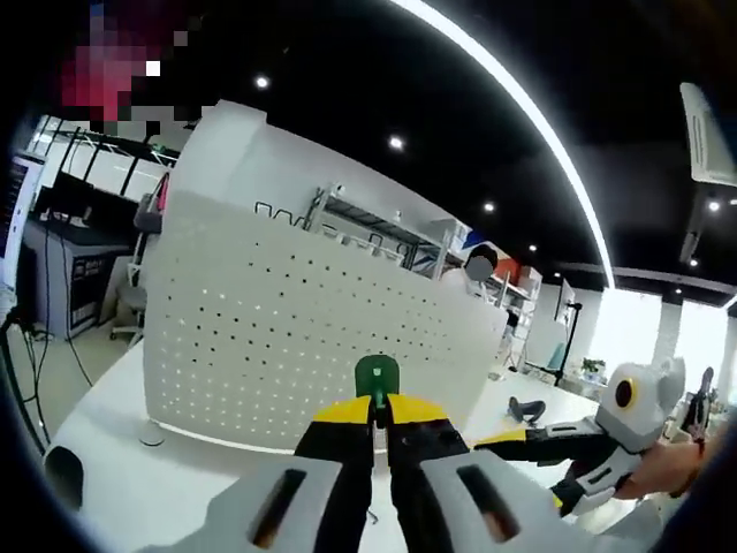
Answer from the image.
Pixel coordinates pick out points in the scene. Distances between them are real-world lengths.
How far does pixel (x=267, y=198) sit from pixel (x=275, y=130)?
Around 87cm.
Where along the depth axis is pixel (x=416, y=239), counting from the camera?
Around 291cm.
Tell me the distance from the camera to pixel (x=267, y=198).
Around 240cm.
